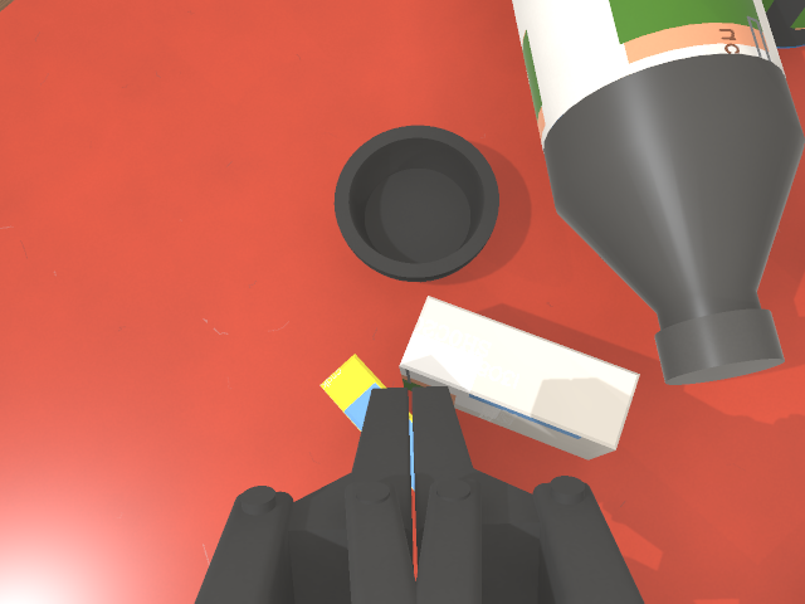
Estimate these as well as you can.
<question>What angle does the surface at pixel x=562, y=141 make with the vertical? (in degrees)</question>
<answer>about 19 deg</answer>
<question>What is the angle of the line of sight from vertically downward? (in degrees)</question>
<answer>about 16 deg</answer>
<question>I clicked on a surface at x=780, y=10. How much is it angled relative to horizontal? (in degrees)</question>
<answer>about 90 deg</answer>
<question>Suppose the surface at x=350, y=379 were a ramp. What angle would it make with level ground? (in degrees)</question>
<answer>about 0 deg</answer>
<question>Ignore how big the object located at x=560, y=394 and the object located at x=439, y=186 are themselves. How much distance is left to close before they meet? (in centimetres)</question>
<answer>about 1 cm</answer>
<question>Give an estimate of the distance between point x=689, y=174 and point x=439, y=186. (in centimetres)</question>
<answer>about 9 cm</answer>
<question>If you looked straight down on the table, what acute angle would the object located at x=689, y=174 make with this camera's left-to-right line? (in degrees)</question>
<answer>about 82 deg</answer>
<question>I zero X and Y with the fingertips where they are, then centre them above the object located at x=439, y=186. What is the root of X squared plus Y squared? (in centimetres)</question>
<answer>about 8 cm</answer>
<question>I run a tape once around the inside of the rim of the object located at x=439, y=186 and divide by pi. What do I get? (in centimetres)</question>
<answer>about 4 cm</answer>
